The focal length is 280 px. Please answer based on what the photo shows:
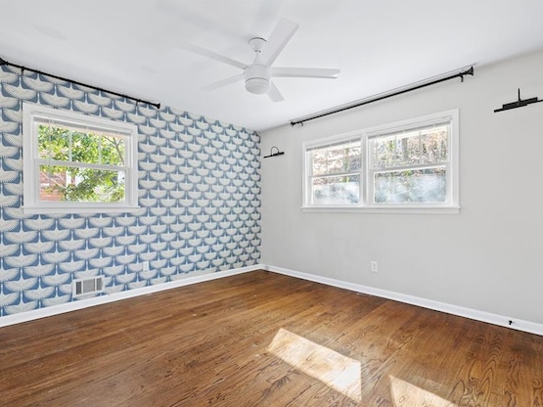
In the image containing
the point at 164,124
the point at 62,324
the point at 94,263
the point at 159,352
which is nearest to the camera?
the point at 159,352

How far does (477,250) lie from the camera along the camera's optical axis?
2878 millimetres

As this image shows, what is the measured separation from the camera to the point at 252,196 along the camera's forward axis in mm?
5195

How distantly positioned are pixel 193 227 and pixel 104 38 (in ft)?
8.58

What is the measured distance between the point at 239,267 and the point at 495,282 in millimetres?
3568

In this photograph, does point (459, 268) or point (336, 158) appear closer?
point (459, 268)

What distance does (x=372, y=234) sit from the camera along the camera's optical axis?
373 cm

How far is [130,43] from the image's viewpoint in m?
2.53

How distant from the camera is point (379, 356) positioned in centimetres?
218

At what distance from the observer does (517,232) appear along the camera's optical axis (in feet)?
8.72

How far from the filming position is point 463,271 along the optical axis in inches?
117

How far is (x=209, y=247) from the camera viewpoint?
179 inches

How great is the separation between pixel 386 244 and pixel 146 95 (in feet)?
12.0

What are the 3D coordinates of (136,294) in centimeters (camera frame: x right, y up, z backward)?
(-177, -120, -371)

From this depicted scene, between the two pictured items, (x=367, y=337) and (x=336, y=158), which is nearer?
(x=367, y=337)

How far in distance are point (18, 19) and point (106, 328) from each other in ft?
8.90

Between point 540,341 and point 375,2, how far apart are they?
3.06 m

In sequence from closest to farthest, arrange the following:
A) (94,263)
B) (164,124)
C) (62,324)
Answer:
(62,324), (94,263), (164,124)

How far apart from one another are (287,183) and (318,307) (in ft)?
7.40

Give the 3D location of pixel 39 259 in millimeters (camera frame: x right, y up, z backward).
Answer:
(-2456, -597, -3004)

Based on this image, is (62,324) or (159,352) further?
(62,324)

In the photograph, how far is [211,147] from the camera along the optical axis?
4.57 meters

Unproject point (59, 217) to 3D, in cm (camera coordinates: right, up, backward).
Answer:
(-235, -16, -314)
